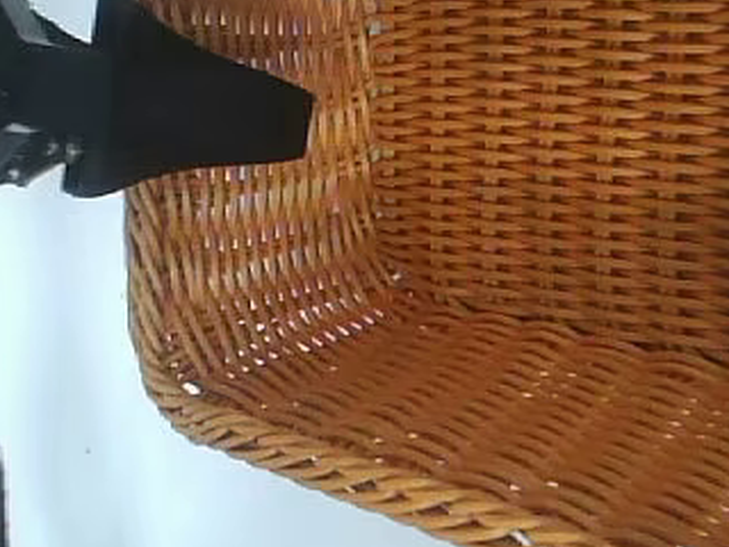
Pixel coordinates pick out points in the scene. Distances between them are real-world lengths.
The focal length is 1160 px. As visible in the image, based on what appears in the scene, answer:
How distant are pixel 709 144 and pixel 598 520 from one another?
0.101 meters

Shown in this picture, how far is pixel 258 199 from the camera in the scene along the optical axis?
0.372 meters

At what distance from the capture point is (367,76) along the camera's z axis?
377mm

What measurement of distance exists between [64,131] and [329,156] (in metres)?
0.097

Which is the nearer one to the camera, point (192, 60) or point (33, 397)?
point (192, 60)

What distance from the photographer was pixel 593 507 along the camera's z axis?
262 mm

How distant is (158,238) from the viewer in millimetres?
359

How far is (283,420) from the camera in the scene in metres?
0.331

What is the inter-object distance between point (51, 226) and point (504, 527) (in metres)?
0.393

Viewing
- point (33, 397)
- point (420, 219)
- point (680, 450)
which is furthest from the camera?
point (33, 397)

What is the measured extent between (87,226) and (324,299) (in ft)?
0.745

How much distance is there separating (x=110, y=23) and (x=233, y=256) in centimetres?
8.7

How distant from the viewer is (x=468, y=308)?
362 millimetres

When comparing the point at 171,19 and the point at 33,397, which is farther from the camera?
the point at 33,397

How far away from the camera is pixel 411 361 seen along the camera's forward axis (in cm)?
34.7

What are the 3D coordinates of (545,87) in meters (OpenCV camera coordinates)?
(0.051, -0.053, 0.328)

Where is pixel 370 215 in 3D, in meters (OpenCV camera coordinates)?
(0.002, -0.019, 0.386)

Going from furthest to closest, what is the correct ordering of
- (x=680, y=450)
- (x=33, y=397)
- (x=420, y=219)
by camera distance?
(x=33, y=397) → (x=420, y=219) → (x=680, y=450)

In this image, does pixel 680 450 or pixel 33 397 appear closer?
pixel 680 450

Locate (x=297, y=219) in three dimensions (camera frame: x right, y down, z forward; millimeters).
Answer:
(-22, -17, 379)

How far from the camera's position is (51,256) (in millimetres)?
602

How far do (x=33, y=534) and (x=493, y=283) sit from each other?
39.1cm

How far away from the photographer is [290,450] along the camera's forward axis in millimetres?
316
